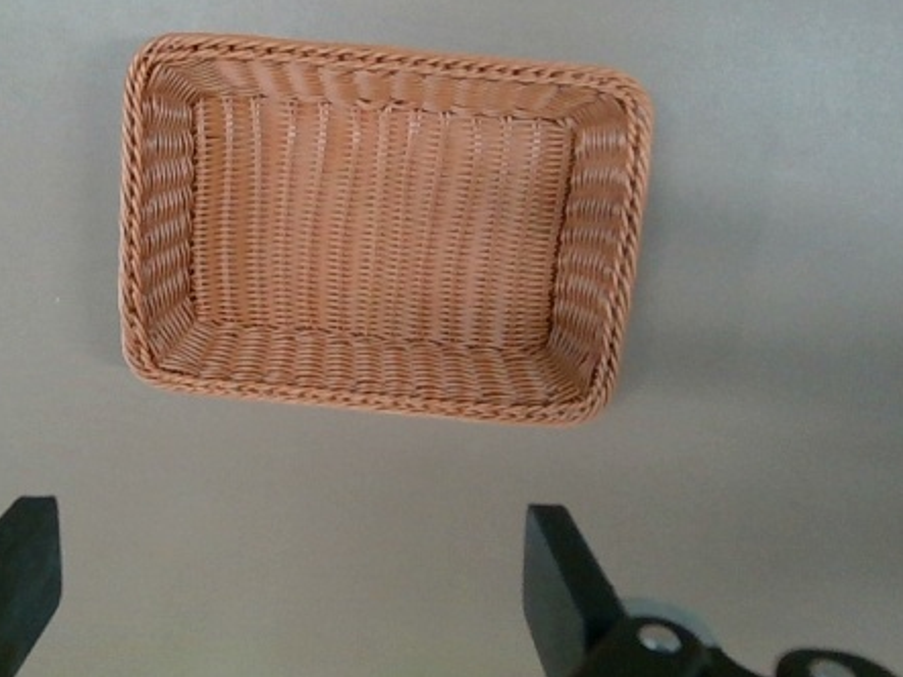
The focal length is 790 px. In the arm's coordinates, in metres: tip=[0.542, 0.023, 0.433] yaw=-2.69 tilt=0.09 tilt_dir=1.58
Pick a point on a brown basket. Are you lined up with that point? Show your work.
Brown basket: pixel (380, 229)
Going straight down, the gripper lands at: (350, 237)
Error right in the image ≈ 0.023 m
Error up in the image ≈ 0.006 m
Image right, in the arm's axes = (cos(yaw), sin(yaw)) = (cos(-2.69), sin(-2.69)) = (-0.900, -0.436)
Image up, in the arm's axes = (-sin(yaw), cos(yaw)) = (0.436, -0.900)
Move = error right · image right + error up · image up = 0.023 · (-0.900, -0.436) + 0.006 · (0.436, -0.900) = (-0.018, -0.015) m
Goal = tip + move = (0.542, 0.023) + (-0.018, -0.015) = (0.524, 0.008) m
Length of the move = √((-0.018)² + (-0.015)²) = 0.023 m
Lined up (within 0.02 m)? 0.023 ≥ 0.02, so no
